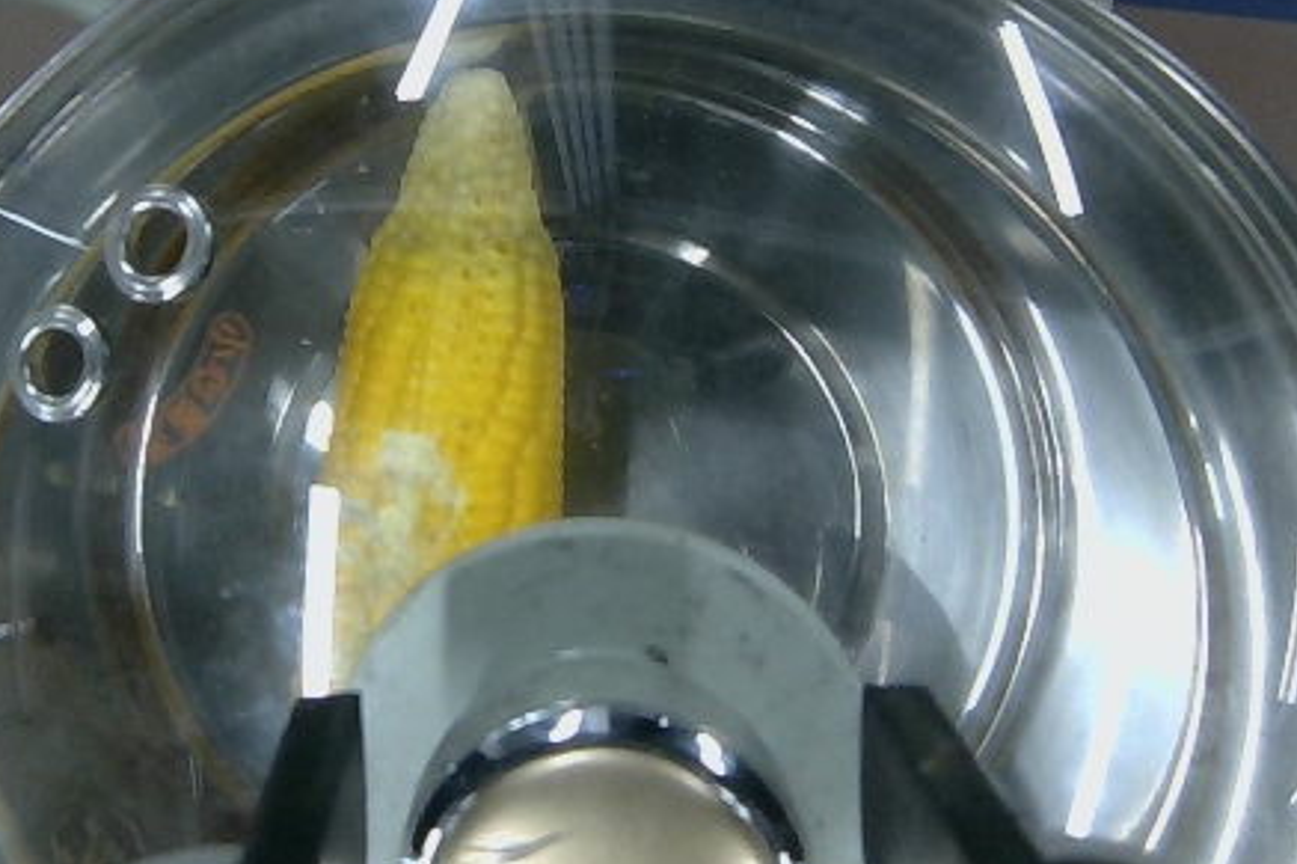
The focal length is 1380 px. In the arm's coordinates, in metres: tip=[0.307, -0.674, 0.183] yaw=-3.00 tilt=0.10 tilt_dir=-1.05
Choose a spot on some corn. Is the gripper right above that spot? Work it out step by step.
Corn: at (446, 437)
Spot straight below the gripper: (609, 758)
Error right in the image ≈ -0.026 m
Error up in the image ≈ 0.026 m
Image right, in the arm's axes = (cos(yaw), sin(yaw)) = (cos(-3.00), sin(-3.00)) = (-0.990, -0.141)
Image up, in the arm's axes = (-sin(yaw), cos(yaw)) = (0.141, -0.990)
Move = error right × image right + error up × image up = -0.026 × (-0.990, -0.141) + 0.026 × (0.141, -0.990) = (0.029, -0.022) m
New position = tip + move = (0.307, -0.674) + (0.029, -0.022) = (0.336, -0.696) m
Distance to move = √(0.029² + (-0.022)²) = 0.036 m
Lined up (within 0.02 m)? 0.036 ≥ 0.02, so no
